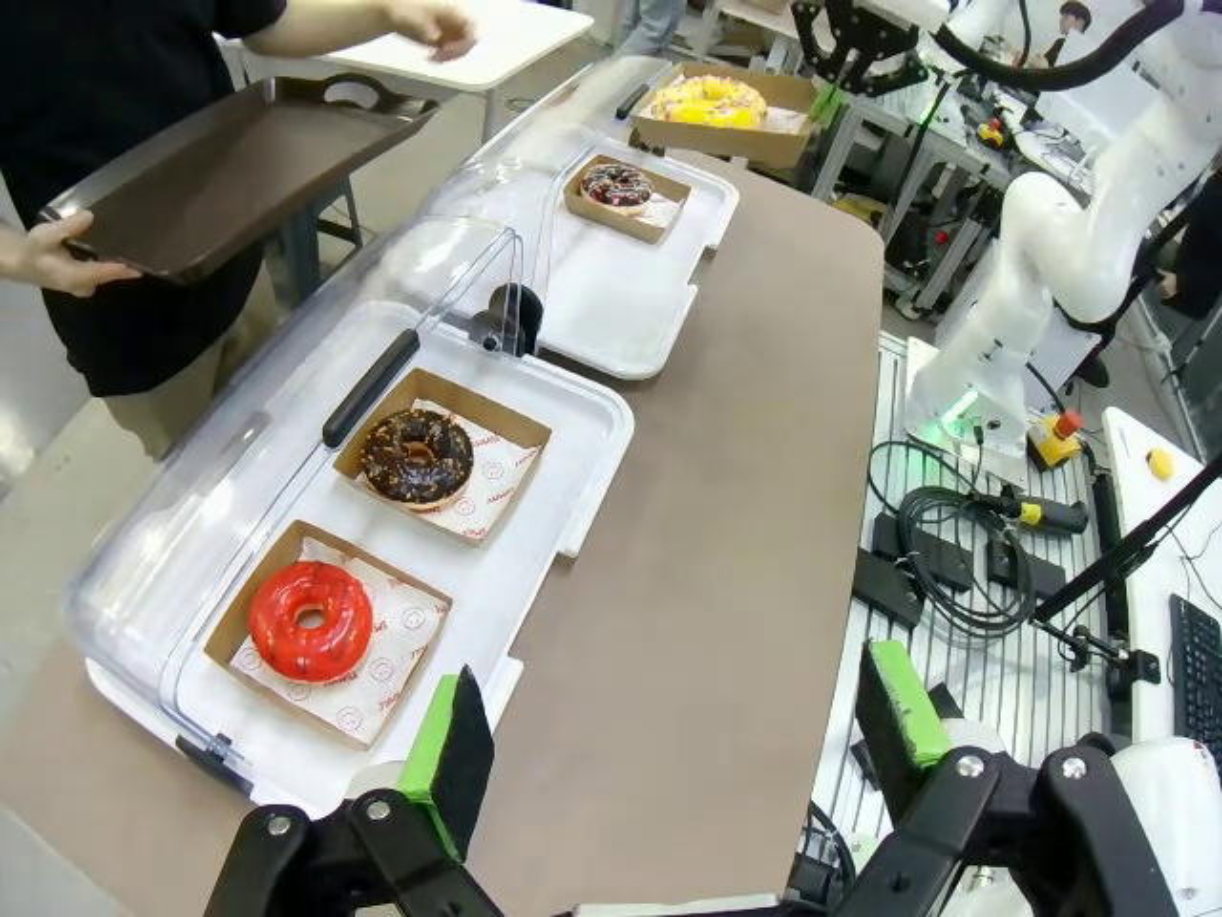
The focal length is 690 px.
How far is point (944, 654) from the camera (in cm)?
75.3
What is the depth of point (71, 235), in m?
0.396
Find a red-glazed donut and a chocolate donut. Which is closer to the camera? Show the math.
Red-glazed donut: pixel (308, 654), depth ≈ 43.6 cm
Chocolate donut: pixel (417, 459), depth ≈ 55.5 cm
Depths: 43.6 < 55.5
Answer: red-glazed donut
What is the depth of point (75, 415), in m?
1.484
